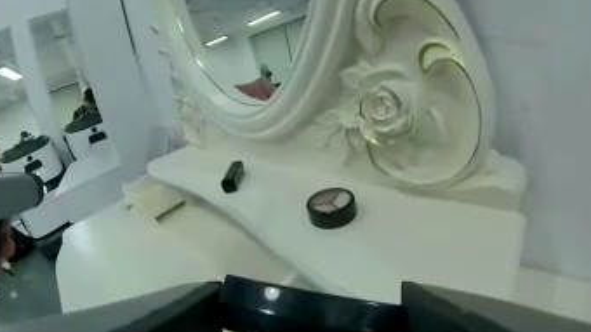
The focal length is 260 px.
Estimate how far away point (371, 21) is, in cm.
21.0
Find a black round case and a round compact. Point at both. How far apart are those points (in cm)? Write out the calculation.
Black round case: pixel (278, 312), depth ≈ 7.6 cm
Round compact: pixel (329, 207), depth ≈ 24.6 cm
Difference in the image plane ≈ 2.7 cm
Depth difference = 24.6 − 7.6 = 17.0 cm
Distance = √(difference in the image plane² + depth difference²) = √(2.7² + 17.0²) = 17.2 cm
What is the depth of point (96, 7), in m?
0.937
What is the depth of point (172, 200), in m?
0.534
